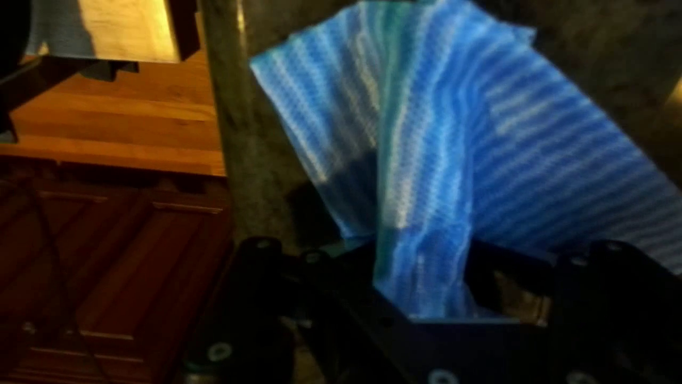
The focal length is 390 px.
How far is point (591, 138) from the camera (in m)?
0.109
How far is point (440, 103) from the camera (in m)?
0.103
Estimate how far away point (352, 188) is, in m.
0.134
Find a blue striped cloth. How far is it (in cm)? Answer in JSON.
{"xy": [458, 148], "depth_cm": 10.7}
